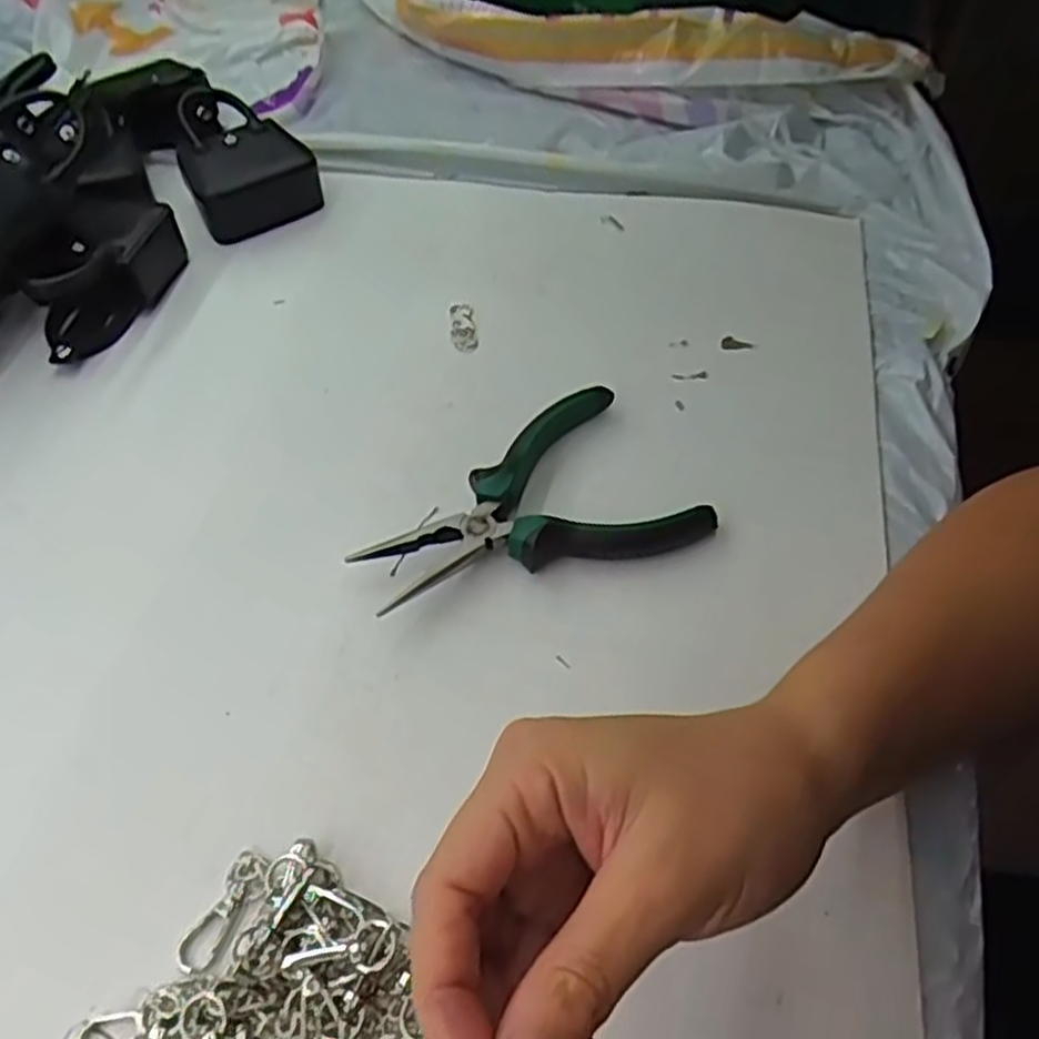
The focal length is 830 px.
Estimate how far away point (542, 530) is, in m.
0.362
